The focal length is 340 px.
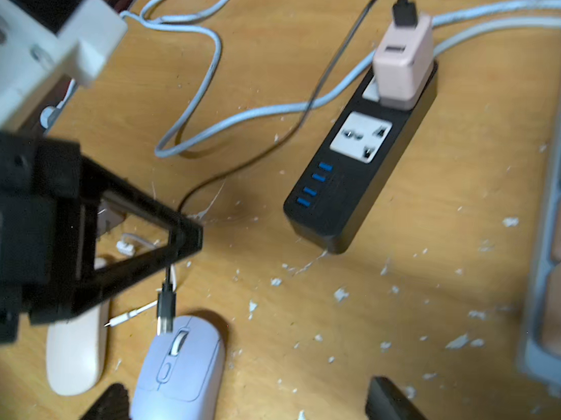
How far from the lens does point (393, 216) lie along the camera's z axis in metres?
0.27

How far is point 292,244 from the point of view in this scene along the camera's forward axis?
0.912 feet

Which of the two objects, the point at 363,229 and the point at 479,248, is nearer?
the point at 479,248

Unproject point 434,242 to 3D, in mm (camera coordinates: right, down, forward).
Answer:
(103, 21, 250)

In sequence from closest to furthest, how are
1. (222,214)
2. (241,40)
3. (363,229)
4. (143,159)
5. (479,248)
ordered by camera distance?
(479,248) → (363,229) → (222,214) → (143,159) → (241,40)

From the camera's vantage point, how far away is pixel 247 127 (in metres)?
0.34

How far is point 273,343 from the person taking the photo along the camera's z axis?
0.820 feet

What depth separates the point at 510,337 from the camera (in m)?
0.22

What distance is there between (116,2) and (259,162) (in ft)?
1.66

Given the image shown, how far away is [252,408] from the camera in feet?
0.77

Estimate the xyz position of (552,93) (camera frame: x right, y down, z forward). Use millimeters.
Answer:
(194, -79, 271)

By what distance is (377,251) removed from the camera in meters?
0.26

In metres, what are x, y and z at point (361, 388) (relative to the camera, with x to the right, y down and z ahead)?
(0.049, 0.104, 0.224)

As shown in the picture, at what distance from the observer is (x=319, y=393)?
0.23m

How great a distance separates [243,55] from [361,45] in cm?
13.3

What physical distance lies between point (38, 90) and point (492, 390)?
0.27 meters

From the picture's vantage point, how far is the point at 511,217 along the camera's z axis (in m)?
0.24

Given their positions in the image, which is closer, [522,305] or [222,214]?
[522,305]

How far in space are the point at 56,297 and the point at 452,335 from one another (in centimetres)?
21.8

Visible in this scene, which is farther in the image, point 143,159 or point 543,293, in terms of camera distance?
point 143,159

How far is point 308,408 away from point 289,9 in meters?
0.38

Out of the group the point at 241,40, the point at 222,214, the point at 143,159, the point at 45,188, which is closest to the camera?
the point at 45,188

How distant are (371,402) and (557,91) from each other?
0.28m
